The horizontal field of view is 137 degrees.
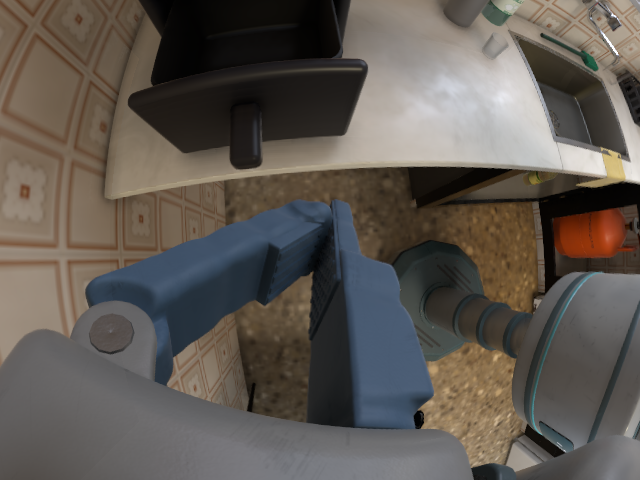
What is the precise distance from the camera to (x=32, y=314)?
0.599 feet

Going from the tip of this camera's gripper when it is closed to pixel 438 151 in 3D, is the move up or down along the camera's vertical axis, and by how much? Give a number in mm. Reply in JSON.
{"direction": "up", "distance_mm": 135}

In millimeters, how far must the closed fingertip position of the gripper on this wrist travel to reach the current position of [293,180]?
1075

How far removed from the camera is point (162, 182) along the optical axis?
1.193ft

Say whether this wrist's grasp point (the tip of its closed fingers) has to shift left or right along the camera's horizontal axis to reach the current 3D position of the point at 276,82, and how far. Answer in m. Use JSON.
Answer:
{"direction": "left", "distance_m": 0.042}

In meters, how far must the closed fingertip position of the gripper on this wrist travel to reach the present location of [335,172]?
1.093

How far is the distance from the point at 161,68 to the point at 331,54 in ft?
0.674

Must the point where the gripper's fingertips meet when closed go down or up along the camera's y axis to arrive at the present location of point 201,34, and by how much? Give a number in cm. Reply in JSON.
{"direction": "up", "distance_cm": 34.0}

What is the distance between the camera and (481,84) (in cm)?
40.4

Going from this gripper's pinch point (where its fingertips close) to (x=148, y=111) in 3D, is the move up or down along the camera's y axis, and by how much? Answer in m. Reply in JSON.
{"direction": "up", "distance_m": 0.126}

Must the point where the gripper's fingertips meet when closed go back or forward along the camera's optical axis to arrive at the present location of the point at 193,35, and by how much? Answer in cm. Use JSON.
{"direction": "forward", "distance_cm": 15.7}

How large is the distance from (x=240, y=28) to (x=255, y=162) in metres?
0.316

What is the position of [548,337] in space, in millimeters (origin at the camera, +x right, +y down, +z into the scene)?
(370, 158, 301)

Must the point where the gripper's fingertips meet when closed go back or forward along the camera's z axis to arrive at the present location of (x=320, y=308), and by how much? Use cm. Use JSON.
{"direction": "back", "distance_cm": 5.7}

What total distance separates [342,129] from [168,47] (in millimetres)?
258

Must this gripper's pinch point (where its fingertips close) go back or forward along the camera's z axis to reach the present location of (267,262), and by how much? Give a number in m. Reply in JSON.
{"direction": "back", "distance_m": 0.055}

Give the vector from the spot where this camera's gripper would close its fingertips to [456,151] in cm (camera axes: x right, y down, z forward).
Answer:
(22.8, -13.9, 24.7)

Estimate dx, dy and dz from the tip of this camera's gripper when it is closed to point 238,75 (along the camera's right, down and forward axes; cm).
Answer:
(-7.5, -14.2, 6.0)

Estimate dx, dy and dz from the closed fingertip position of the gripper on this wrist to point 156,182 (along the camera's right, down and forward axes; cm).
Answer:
(-26.0, -8.3, 21.9)

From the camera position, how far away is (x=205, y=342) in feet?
2.500
